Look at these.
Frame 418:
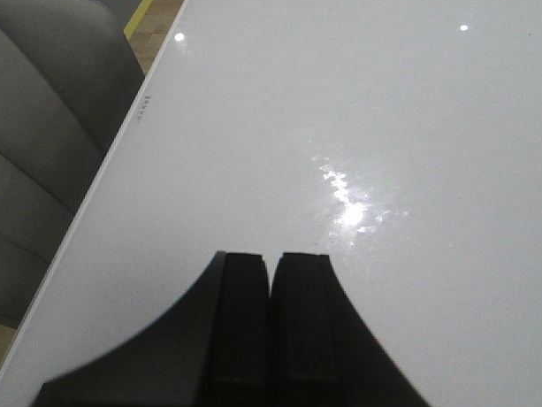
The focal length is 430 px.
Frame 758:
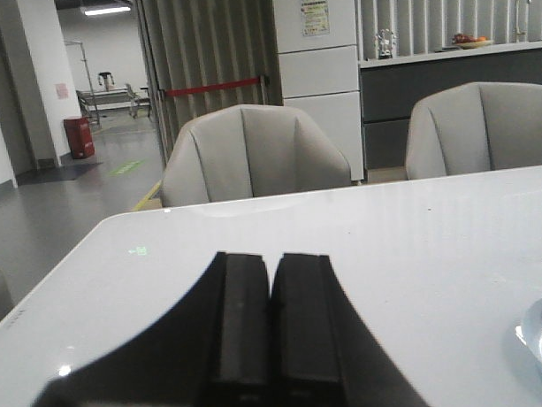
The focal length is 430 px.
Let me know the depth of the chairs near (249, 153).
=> 1.205 m
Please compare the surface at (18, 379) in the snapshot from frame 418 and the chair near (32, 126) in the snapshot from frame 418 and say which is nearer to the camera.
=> the surface at (18, 379) in the snapshot from frame 418
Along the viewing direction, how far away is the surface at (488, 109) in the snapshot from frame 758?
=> 1.098 m
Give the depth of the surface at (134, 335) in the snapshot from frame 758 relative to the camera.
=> 0.497 m
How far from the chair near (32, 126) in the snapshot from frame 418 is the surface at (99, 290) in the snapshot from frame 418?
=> 0.314 m
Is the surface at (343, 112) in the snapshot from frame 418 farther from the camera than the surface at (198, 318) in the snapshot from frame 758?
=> yes
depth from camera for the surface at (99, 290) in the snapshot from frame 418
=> 0.423 m
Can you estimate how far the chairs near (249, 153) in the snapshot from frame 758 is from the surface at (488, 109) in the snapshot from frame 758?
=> 0.629 m
